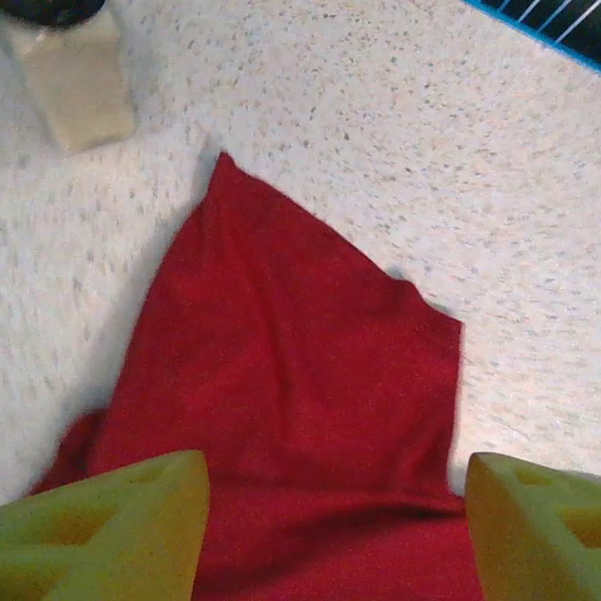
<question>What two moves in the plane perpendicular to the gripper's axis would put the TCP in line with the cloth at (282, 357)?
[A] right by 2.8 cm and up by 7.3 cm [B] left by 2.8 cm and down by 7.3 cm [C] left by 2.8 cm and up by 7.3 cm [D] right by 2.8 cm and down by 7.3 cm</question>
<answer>[B] left by 2.8 cm and down by 7.3 cm</answer>
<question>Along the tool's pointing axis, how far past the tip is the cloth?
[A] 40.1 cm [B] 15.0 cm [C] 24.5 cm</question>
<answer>[B] 15.0 cm</answer>
